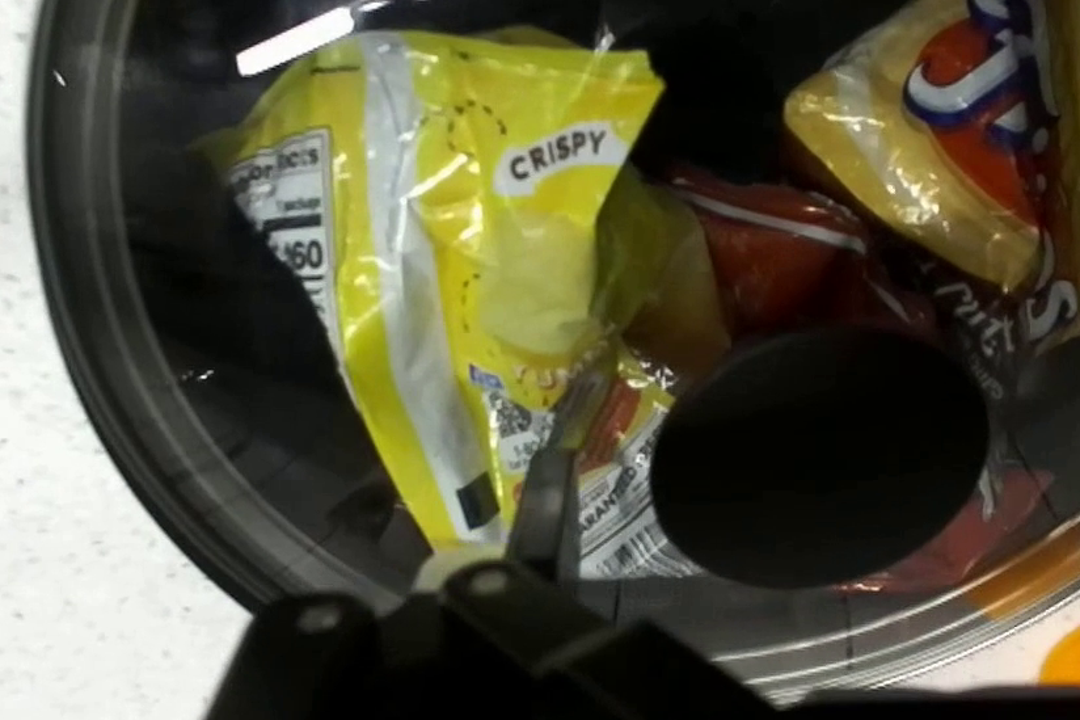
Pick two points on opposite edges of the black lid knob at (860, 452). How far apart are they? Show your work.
True size ≈ 6.0 cm
Edges: (649, 476), (989, 438)
Size in the image = √((989 - 649)² + (476 - 438)²) = 342 px
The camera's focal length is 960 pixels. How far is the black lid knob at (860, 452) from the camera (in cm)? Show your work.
Distance = focal length × true size / size in the image = 960 × 6.0 / 342 = 16.8 cm
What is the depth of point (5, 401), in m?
0.266
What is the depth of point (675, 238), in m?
0.204
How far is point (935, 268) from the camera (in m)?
0.216
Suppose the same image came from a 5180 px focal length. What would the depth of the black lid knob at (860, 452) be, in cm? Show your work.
Distance = focal length × true size / size in the image = 5180 × 6.0 / 342 = 90.9 cm
